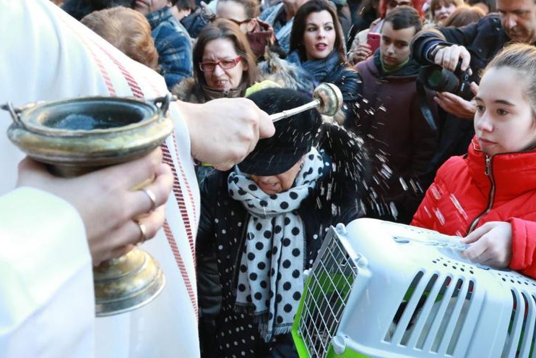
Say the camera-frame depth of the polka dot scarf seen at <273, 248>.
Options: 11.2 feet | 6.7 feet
6.7 feet
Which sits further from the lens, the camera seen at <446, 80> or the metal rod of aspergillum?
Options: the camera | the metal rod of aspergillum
the camera
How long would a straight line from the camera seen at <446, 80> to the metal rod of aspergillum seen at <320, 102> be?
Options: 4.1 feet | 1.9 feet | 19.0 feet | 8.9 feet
1.9 feet
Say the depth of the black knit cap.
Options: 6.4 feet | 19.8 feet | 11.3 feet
6.4 feet
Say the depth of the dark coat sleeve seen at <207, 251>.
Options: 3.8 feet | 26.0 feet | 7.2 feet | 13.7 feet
7.2 feet
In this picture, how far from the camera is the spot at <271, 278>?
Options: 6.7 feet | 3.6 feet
6.7 feet
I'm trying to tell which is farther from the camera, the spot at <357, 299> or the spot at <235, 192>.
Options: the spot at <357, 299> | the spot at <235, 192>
the spot at <235, 192>
